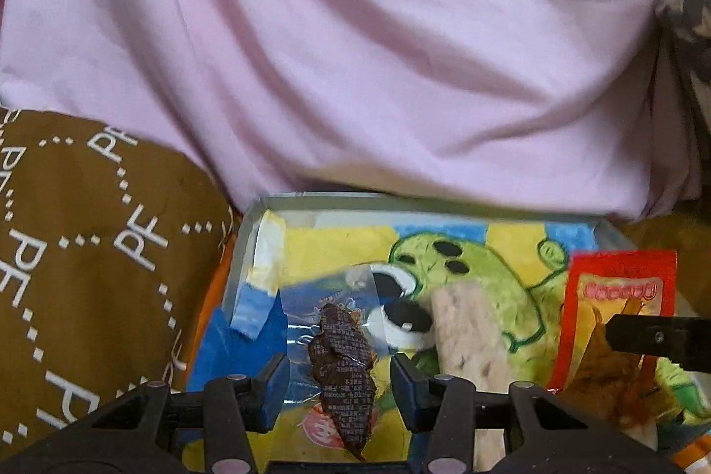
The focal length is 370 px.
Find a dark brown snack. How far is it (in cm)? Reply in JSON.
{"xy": [343, 378], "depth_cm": 14.5}
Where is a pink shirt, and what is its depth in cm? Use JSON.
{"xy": [336, 57], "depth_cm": 25.6}
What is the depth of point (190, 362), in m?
0.176
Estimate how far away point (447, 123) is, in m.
0.282
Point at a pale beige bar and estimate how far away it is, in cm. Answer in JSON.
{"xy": [464, 328], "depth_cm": 18.4}
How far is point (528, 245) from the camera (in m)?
0.303
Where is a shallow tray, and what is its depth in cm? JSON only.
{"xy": [384, 198], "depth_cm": 29.7}
